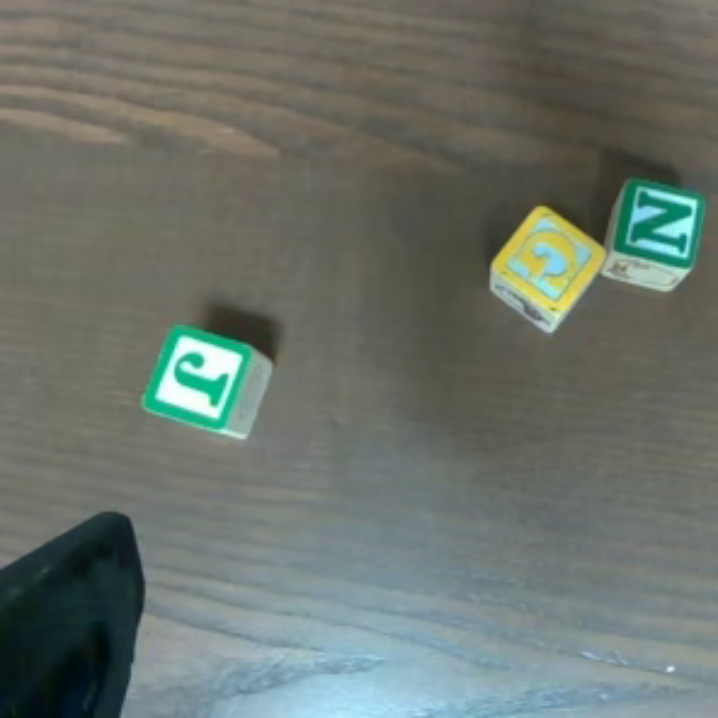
Q: Hey, how wide's the cube at pixel (656,217)? Reply in plain English.
A: It's about 1.2 in across.
Q: distance camera the cube at pixel (656,217)
Reply in plain English.
A: It's 10.9 in away.
